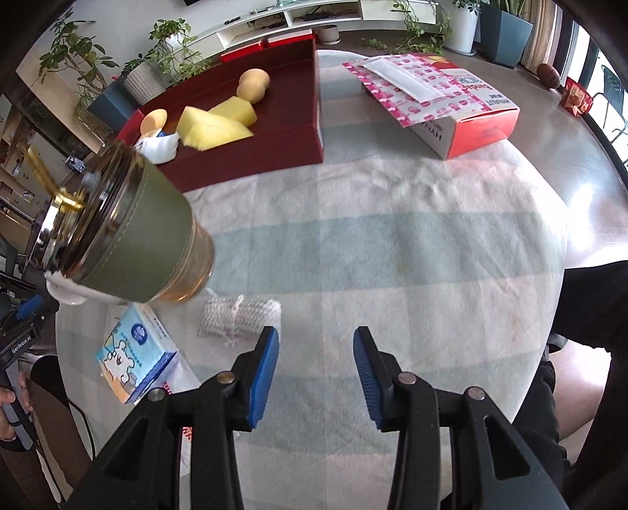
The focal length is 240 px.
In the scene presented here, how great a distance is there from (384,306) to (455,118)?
5.65 inches

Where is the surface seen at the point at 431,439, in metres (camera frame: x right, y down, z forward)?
(0.031, 0.045, 0.048)

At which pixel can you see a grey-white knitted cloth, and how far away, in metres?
(240, 316), 0.139 metres

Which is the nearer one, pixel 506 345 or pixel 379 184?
pixel 506 345

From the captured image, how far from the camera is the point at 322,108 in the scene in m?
0.213

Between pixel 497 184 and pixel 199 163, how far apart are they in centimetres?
25.4

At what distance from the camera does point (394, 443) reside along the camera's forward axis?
0.113 m

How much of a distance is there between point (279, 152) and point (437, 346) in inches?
7.04

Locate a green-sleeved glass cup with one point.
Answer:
(137, 235)

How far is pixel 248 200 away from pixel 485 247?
7.35 inches

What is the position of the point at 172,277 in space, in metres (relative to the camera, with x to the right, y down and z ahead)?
(-0.088, 0.003, 0.131)

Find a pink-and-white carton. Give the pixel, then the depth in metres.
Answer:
(451, 102), 0.126 metres

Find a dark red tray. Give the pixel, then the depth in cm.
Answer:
[275,145], 16.5 cm

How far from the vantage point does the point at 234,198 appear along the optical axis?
7.58 inches

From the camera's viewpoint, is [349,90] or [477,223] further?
[349,90]

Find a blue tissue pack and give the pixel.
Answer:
(136, 359)

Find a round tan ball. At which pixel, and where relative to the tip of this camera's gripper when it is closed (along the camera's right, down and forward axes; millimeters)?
(254, 84), offset (-72, -256, 83)

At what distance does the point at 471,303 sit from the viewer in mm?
130

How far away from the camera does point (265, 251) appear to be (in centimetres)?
17.0

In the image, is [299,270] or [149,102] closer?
[299,270]

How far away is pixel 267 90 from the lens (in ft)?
0.811

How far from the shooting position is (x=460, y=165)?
16.1 cm

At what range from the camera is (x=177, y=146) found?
247mm
